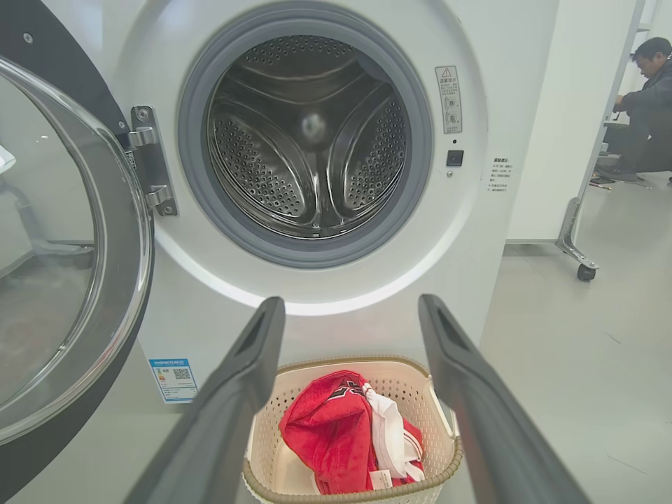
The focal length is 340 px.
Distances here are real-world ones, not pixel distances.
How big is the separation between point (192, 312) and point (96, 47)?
352mm

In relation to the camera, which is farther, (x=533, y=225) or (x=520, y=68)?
(x=533, y=225)

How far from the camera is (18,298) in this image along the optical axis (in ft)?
0.910

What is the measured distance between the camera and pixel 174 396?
1.981 feet

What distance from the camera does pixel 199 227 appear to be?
479mm

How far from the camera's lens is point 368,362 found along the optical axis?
0.551 m

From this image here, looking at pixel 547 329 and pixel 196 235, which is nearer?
pixel 196 235

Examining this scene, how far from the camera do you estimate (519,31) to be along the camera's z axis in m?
0.371

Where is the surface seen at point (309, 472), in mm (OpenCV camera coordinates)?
(-40, 330, 494)

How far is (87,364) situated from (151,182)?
245 mm

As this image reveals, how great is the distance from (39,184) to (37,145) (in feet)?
0.101

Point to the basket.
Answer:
(430, 477)

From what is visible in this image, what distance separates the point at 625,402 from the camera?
755 mm

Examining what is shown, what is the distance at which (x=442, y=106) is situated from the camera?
420 mm

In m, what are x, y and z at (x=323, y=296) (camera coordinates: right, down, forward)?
(-0.019, 0.071, 0.537)

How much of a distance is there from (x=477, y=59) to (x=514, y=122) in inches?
3.52

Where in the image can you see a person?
[667,105]

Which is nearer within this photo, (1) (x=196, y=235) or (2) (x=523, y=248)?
(1) (x=196, y=235)

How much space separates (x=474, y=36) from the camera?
1.237 feet
